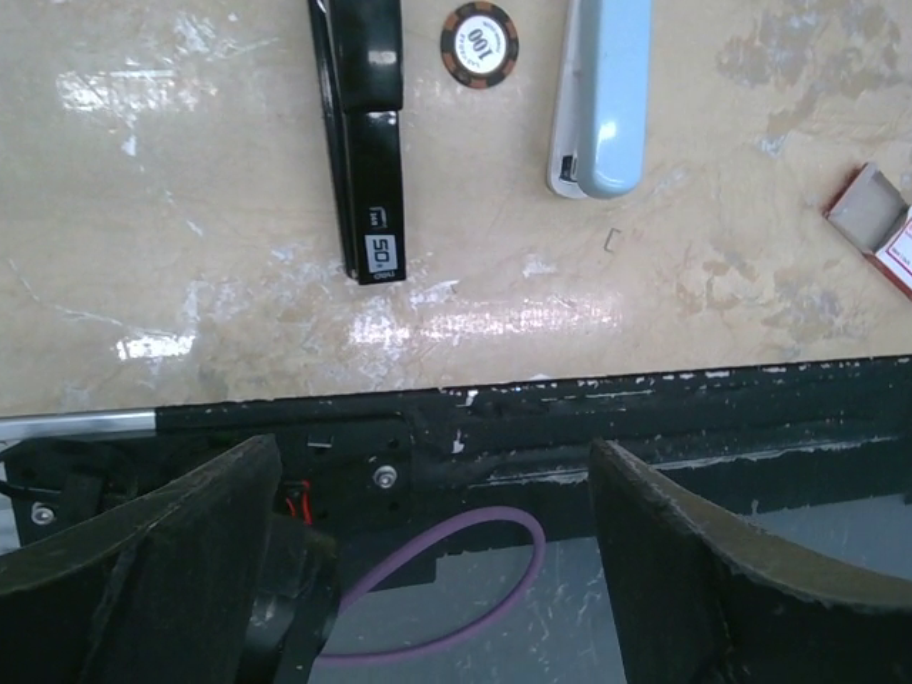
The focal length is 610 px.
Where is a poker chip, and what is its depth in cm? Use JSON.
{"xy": [480, 43], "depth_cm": 30.3}
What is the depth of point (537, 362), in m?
0.368
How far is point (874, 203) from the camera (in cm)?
38.9
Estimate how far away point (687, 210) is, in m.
0.363
